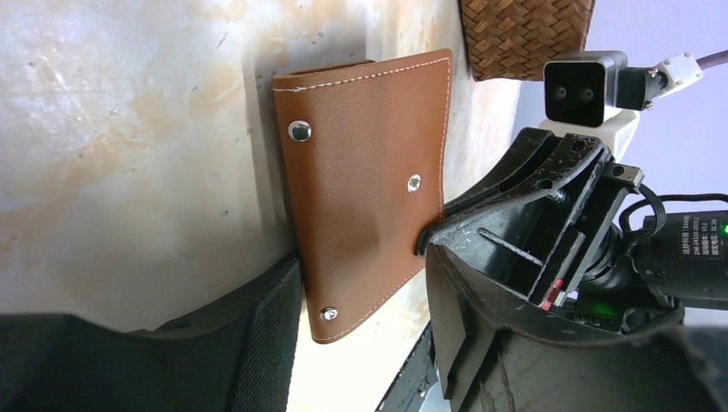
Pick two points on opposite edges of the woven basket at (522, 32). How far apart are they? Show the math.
Physical size ≈ 7.6 cm
Edges: (465, 40), (585, 40)
Apparent size = 585 - 465 = 120 px
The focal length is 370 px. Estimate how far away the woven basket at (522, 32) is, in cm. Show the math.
Depth = focal length · physical size / apparent size = 370 · 7.6 / 120 = 23.4 cm
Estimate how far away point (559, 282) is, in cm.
20.6
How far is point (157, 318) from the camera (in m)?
0.099
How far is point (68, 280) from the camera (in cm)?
7.8
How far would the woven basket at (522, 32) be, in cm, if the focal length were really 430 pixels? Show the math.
Depth = focal length · physical size / apparent size = 430 · 7.6 / 120 = 27.2 cm
